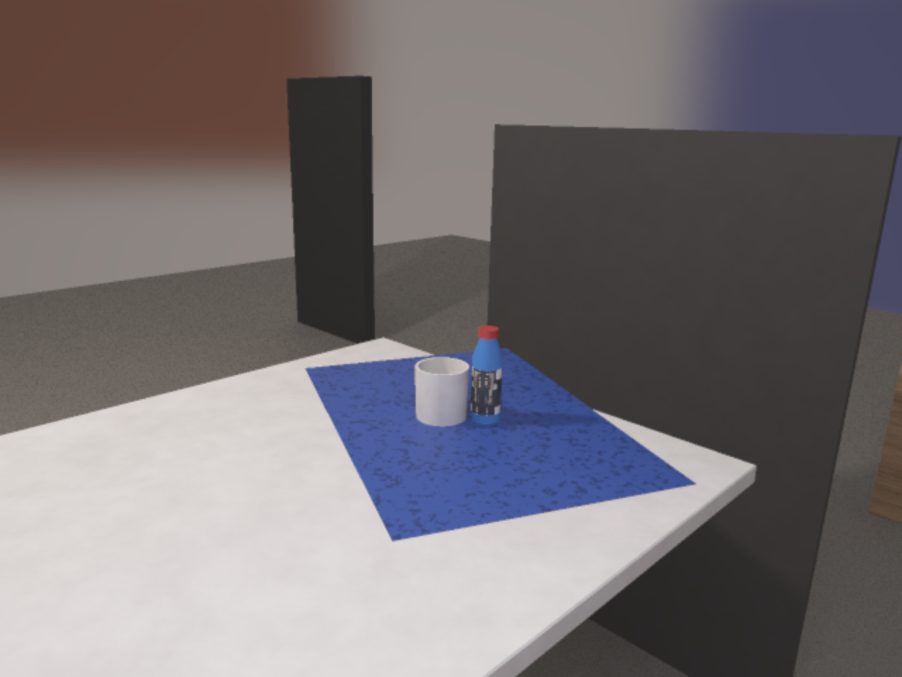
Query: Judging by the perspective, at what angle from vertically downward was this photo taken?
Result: 73°
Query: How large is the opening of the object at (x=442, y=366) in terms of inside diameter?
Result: 75 mm
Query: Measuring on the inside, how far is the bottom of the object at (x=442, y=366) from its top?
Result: 80 mm
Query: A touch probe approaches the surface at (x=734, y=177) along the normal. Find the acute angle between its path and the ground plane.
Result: 0°
